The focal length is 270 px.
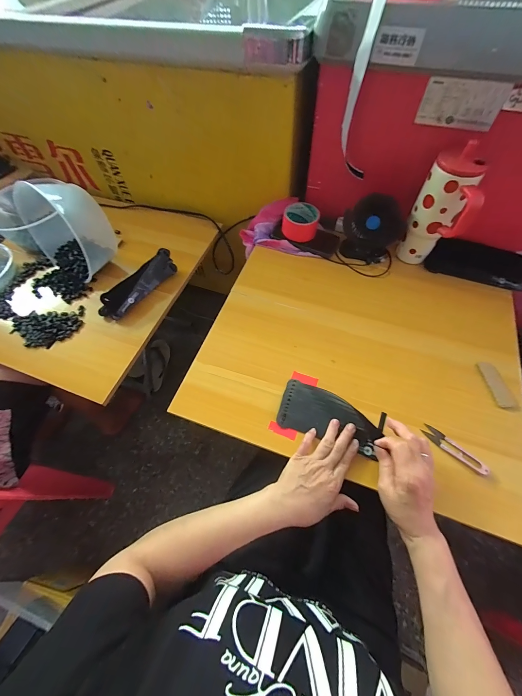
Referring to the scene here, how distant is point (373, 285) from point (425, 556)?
516 mm

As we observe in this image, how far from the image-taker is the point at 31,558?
851 mm

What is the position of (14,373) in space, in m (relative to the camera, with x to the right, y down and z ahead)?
(-0.615, 0.064, 0.680)

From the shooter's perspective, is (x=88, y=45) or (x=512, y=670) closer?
(x=88, y=45)

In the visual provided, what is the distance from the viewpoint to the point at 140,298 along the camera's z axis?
2.222ft

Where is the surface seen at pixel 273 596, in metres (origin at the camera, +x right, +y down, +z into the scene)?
(0.015, 0.292, 0.320)

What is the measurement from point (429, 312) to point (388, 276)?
0.125 meters

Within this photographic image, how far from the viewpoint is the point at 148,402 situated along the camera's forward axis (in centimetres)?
107.9

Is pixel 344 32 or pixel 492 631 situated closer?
pixel 344 32

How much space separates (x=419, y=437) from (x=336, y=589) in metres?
0.269

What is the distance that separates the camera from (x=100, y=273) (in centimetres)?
72.6

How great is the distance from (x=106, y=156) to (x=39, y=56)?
0.223m

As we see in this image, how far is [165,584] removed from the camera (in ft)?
1.059

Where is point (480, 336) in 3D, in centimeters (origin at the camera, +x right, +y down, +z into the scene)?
(45.2, -2.5, 56.1)

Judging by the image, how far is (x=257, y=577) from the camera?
366mm

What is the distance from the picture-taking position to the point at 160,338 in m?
1.193

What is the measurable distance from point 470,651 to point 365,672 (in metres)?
0.139

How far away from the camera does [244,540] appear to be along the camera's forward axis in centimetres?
36.9

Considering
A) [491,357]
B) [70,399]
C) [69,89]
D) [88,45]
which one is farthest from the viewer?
[70,399]

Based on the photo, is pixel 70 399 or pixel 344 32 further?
pixel 70 399

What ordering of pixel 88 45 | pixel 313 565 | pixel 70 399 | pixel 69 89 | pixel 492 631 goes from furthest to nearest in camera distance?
pixel 70 399, pixel 492 631, pixel 69 89, pixel 88 45, pixel 313 565

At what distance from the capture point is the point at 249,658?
0.228m

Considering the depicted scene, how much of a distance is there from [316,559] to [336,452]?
17.7 cm
